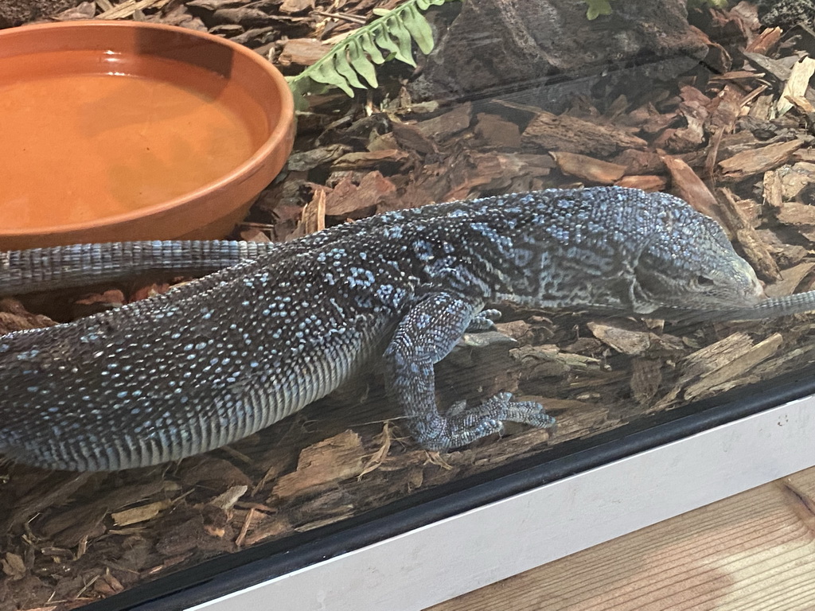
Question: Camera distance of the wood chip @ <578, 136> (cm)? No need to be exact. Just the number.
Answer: 40

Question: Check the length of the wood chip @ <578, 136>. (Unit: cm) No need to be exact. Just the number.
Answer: 5

